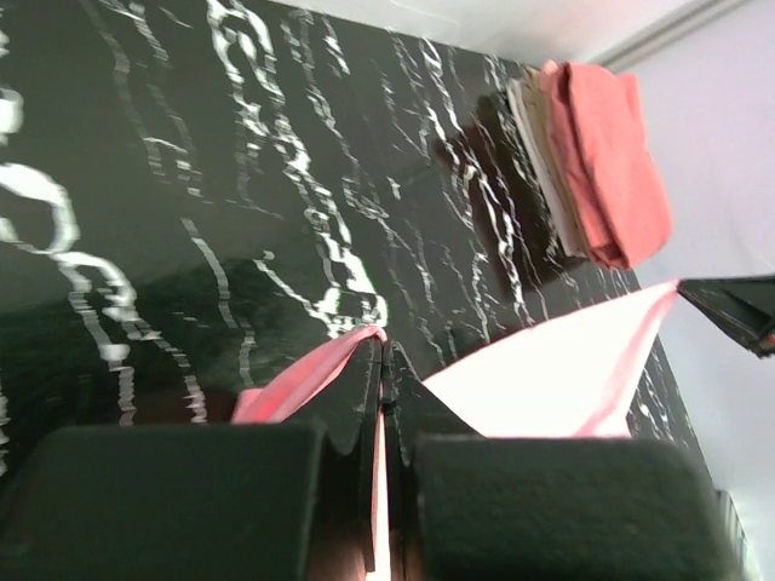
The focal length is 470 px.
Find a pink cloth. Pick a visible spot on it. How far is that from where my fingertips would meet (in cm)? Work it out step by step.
Where the fingertips would meet: at (383, 356), depth ~ 14.9 cm
Pink cloth: at (596, 130), depth ~ 46.5 cm
Forward = object depth - fingertip depth = 46.5 - 14.9 = 31.6 cm
Right of the fingertips ~ 20.7 cm
Down from the fingertips ~ -18.3 cm
Distance = sqrt(forward**2 + right**2 + down**2) = sqrt(31.6**2 + 20.7**2 + (-18.3)**2) = 42.0 cm
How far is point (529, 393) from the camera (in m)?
0.375
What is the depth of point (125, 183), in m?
0.199
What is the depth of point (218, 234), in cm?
22.5
